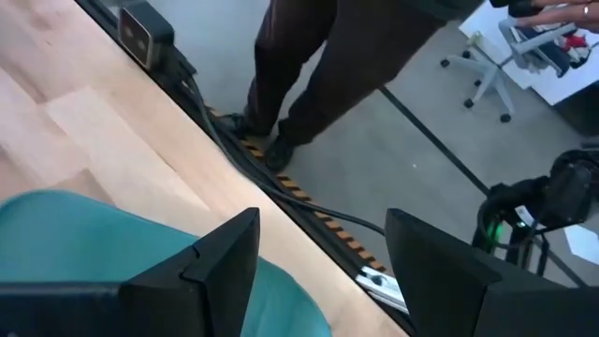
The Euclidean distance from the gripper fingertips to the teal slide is 19.7 centimetres.
